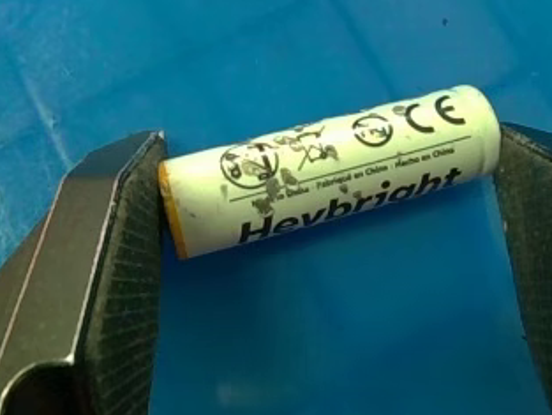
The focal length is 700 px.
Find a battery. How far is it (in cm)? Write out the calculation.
Position in the image: (327, 168)
Edge pixels: (166, 212), (497, 125)
Size in pixels = √((497 - 166)² + (212 - 125)²) = 342 px
Physical size ≈ 4.9 cm
Depth = focal length · physical size / size in pixels = 700 · 4.9 / 342 = 10.0 cm
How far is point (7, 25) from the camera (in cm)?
11.2
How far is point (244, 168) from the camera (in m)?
0.097
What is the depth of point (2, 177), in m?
0.105
